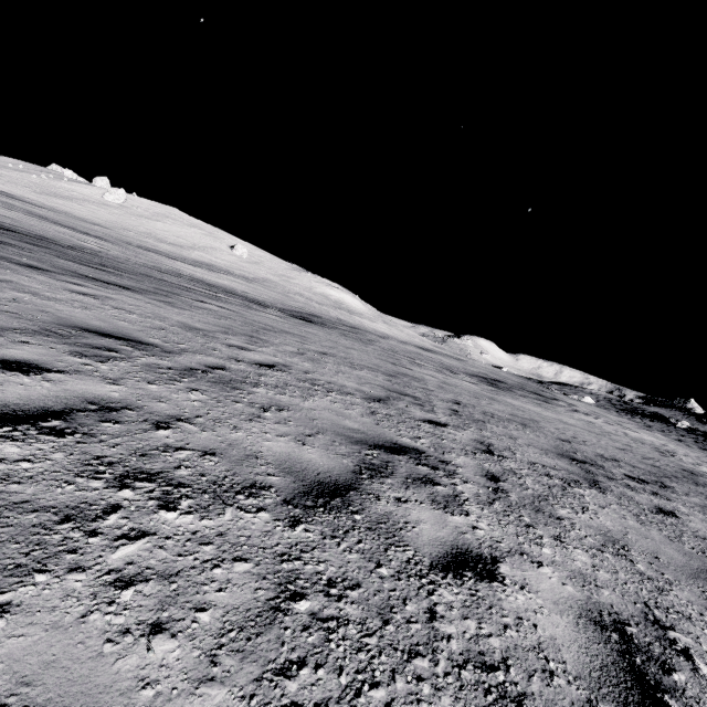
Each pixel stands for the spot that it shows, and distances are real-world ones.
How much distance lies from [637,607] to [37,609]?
383cm

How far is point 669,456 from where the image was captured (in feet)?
55.4

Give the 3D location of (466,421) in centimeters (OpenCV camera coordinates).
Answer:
(251, 151, 785)

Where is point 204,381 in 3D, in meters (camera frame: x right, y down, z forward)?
(-1.86, 0.35, 4.43)

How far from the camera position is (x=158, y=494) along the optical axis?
2137 mm

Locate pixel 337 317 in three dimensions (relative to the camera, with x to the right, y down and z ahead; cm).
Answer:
(-209, -469, 4616)

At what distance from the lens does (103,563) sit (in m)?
1.57

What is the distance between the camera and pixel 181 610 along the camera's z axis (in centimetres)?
149

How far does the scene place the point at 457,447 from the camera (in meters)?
5.46

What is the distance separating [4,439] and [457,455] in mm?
4737

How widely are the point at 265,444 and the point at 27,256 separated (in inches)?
400

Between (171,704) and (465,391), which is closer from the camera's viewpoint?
(171,704)

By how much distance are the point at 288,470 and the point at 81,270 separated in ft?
35.2

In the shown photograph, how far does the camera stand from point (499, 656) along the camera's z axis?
1.83 metres

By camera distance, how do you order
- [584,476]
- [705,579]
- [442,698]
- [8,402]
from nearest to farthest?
[442,698] < [8,402] < [705,579] < [584,476]

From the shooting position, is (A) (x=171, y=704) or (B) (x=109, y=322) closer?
(A) (x=171, y=704)

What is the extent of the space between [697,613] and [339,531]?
127 inches

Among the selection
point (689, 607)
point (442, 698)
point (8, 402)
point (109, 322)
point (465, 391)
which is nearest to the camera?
point (442, 698)

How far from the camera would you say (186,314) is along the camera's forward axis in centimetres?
892

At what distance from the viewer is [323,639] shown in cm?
159

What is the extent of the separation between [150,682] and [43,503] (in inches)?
43.5

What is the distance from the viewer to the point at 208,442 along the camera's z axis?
2.96 meters
